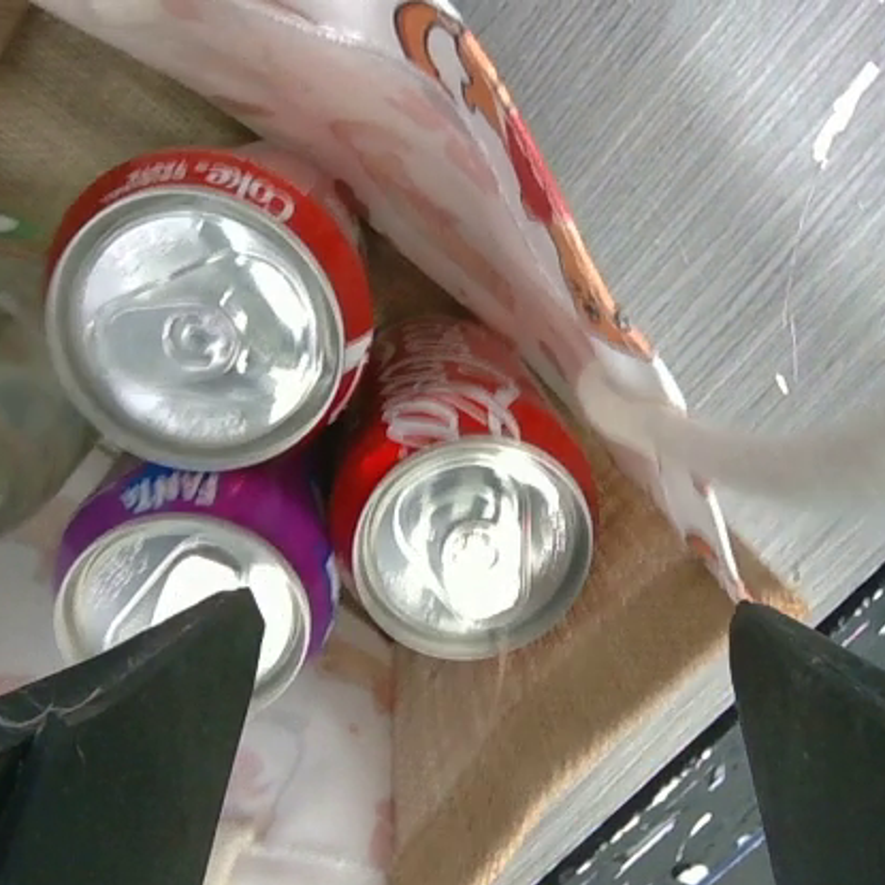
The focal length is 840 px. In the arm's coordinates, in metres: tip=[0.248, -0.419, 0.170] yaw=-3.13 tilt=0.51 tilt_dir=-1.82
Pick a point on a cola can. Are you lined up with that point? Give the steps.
Cola can: at (465, 489)
Where the gripper would land: (470, 534)
Gap right in the image ≈ -0.001 m
Gap up in the image ≈ 0.010 m
Image right, in the arm's axes = (cos(yaw), sin(yaw)) = (cos(-3.13), sin(-3.13)) = (-1.000, -0.012)
Image up, in the arm's axes = (-sin(yaw), cos(yaw)) = (0.012, -1.000)
Move = gap right × image right + gap up × image up = -0.001 × (-1.000, -0.012) + 0.010 × (0.012, -1.000) = (0.001, -0.010) m
Target = tip + move = (0.248, -0.419) + (0.001, -0.010) = (0.249, -0.429) m
Length of the move = √(0.001² + (-0.010)²) = 0.010 m
Lined up (within 0.02 m)? 0.010 < 0.02, so yes
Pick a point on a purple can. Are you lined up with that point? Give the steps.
Purple can: at (167, 538)
Where the gripper would land: (470, 534)
Gap right in the image ≈ -0.063 m
Gap up in the image ≈ 0.002 m
Image right, in the arm's axes = (cos(yaw), sin(yaw)) = (cos(-3.13), sin(-3.13)) = (-1.000, -0.012)
Image up, in the arm's axes = (-sin(yaw), cos(yaw)) = (0.012, -1.000)
Move = gap right × image right + gap up × image up = -0.063 × (-1.000, -0.012) + 0.002 × (0.012, -1.000) = (0.063, -0.001) m
Target = tip + move = (0.248, -0.419) + (0.063, -0.001) = (0.311, -0.420) m
Length of the move = √(0.063² + (-0.001)²) = 0.063 m
Lined up (within 0.02 m)? 0.063 ≥ 0.02, so no
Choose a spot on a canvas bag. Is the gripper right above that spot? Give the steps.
Canvas bag: at (427, 137)
Where the gripper would land: (470, 534)
Gap right in the image ≈ -0.006 m
Gap up in the image ≈ 0.080 m
Image right, in the arm's axes = (cos(yaw), sin(yaw)) = (cos(-3.13), sin(-3.13)) = (-1.000, -0.012)
Image up, in the arm's axes = (-sin(yaw), cos(yaw)) = (0.012, -1.000)
Move = gap right × image right + gap up × image up = -0.006 × (-1.000, -0.012) + 0.080 × (0.012, -1.000) = (0.007, -0.080) m
Target = tip + move = (0.248, -0.419) + (0.007, -0.080) = (0.255, -0.499) m
Length of the move = √(0.007² + (-0.080)²) = 0.080 m
Lined up (within 0.02 m)? 0.080 ≥ 0.02, so no
